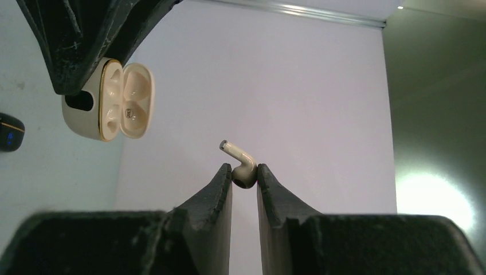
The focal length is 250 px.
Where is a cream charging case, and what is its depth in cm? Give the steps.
Location: (110, 109)
Opposite edges: (101, 139), (115, 59)
Size in the image = sqrt((115 - 101)^2 + (139 - 59)^2) = 81 px
Actual size ≈ 5.0 cm
Distance = focal length * actual size / size in the image = 250 * 5.0 / 81 = 15.4 cm
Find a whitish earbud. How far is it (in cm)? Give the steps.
Location: (243, 174)
Opposite edges: (233, 144), (250, 187)
Size in the image = sqrt((250 - 233)^2 + (187 - 144)^2) = 46 px
Actual size ≈ 2.5 cm
Distance = focal length * actual size / size in the image = 250 * 2.5 / 46 = 13.6 cm
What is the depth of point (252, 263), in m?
0.73
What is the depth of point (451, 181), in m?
1.05
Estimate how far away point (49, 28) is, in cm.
12.9
